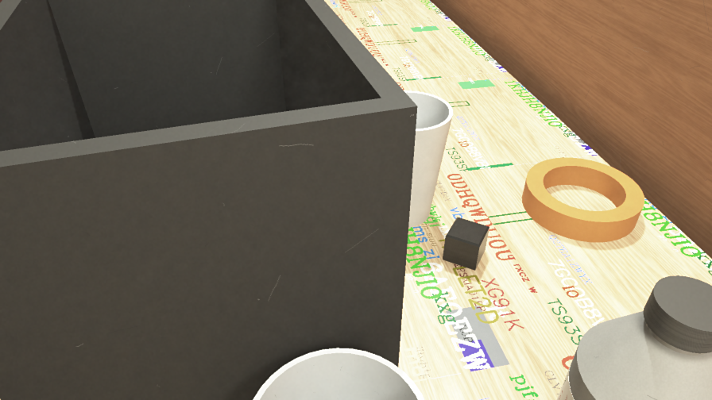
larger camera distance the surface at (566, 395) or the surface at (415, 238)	The surface at (415, 238)
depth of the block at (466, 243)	44 cm
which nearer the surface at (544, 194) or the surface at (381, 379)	The surface at (381, 379)
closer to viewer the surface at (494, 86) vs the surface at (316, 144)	The surface at (316, 144)
